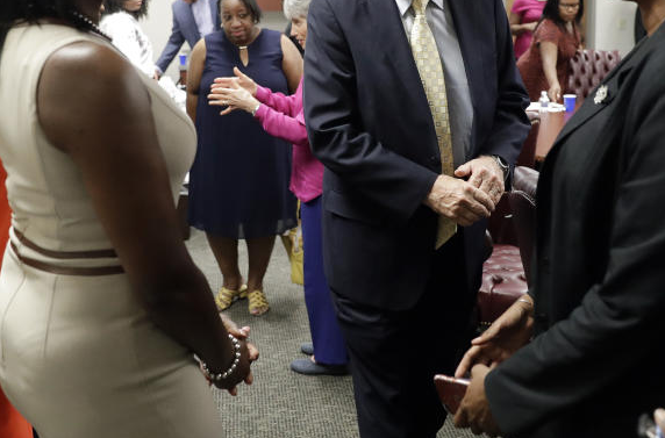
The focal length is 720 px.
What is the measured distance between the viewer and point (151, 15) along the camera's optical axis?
825cm

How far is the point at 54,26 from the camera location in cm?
92

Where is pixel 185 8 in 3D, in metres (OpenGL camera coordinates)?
(-1.28, 1.82, -6.13)

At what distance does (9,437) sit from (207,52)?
2211mm

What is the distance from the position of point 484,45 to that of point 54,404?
1256 millimetres

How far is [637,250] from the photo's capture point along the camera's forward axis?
962 millimetres

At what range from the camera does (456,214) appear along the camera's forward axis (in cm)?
159

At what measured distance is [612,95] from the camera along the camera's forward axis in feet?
3.44

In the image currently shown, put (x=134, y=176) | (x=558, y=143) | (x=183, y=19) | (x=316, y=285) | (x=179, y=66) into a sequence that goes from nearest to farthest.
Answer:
(x=134, y=176) → (x=558, y=143) → (x=316, y=285) → (x=183, y=19) → (x=179, y=66)

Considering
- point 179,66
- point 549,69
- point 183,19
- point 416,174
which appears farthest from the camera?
point 179,66

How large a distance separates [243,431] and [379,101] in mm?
1436

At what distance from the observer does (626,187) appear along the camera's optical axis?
981 mm

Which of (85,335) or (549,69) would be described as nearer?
(85,335)

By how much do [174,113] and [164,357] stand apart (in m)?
0.34

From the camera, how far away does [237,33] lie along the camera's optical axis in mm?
3268

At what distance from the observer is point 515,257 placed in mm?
2789

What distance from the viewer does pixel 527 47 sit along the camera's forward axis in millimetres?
6230

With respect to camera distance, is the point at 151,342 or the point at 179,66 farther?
the point at 179,66

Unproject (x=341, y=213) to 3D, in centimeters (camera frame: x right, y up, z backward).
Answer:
(2, 2, -175)

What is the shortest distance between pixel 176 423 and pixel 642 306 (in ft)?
2.15

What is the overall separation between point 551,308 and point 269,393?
1856 mm

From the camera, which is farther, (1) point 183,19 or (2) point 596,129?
(1) point 183,19

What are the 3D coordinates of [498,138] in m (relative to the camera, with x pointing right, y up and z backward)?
(0.41, 0.20, -1.78)
